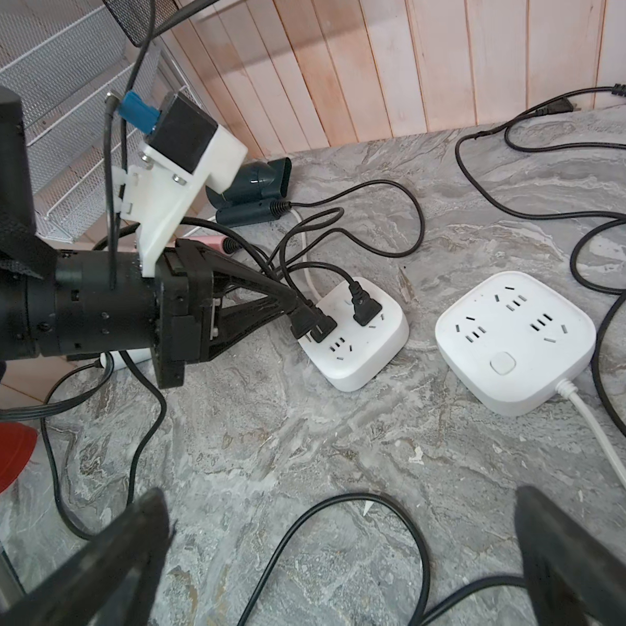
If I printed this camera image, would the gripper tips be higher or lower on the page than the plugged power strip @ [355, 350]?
lower
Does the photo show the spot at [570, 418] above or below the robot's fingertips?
above
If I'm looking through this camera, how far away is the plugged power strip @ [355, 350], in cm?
33.3 centimeters
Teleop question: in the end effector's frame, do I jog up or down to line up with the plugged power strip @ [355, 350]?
down
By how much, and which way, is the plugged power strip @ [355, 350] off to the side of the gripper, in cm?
0.8 centimeters to the right
